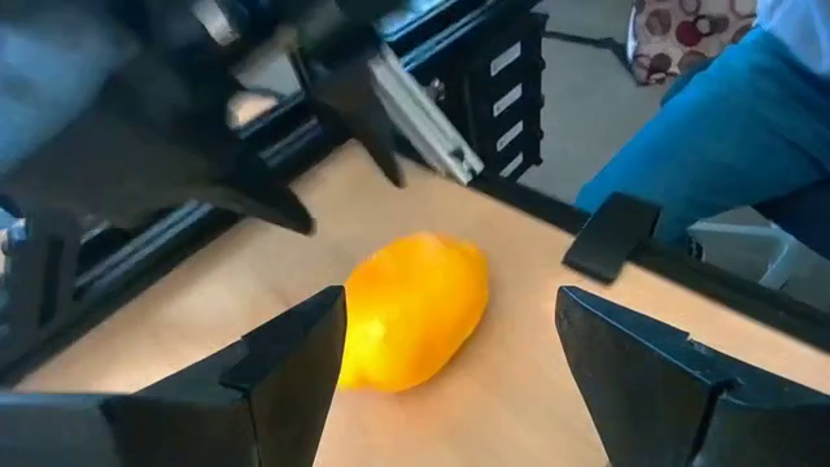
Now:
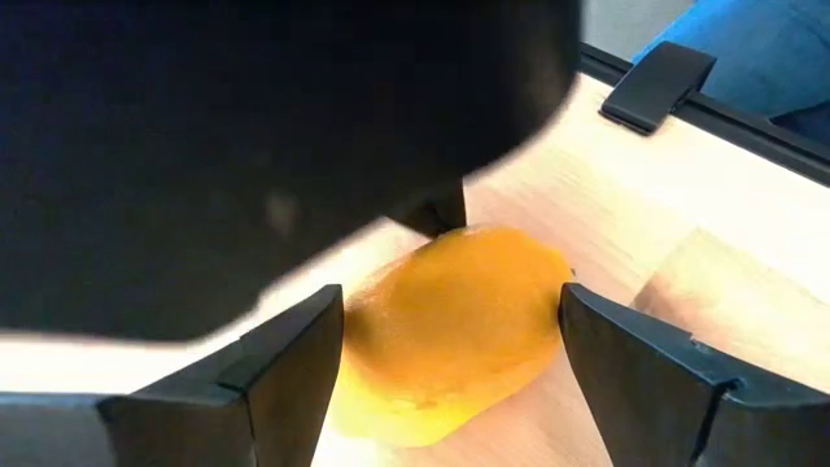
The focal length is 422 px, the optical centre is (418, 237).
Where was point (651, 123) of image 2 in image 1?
[611, 273]
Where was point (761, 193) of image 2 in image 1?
hidden
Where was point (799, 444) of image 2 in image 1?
on the gripper
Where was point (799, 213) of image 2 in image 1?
hidden
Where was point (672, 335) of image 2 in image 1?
on the gripper
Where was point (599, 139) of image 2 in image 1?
hidden
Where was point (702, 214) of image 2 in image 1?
hidden
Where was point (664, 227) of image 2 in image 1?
hidden
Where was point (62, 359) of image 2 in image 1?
out of view
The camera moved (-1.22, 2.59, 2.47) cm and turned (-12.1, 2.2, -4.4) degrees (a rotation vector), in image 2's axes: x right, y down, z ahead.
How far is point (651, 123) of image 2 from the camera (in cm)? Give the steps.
In image 1: (611, 273)
Lens distortion: small
Without the rotation = (611, 273) rotated by (12.1, -2.2, 4.4) degrees = (592, 198)
Disparity in y = 198 − 123 = 75 px
Pixels from centre = 198 − 237 = -39 px
Depth = (focal length × move down − pixels from centre × move ahead) ÷ disparity = (422 × 2.59 − (-39) × 2.47) ÷ 75 = (1092.98 − (-96.33)) ÷ 75 = 1189.31 ÷ 75 = 15.9 cm
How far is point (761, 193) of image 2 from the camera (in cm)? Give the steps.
In image 1: hidden, so can't triangulate
Depth ≈ 14.0 cm
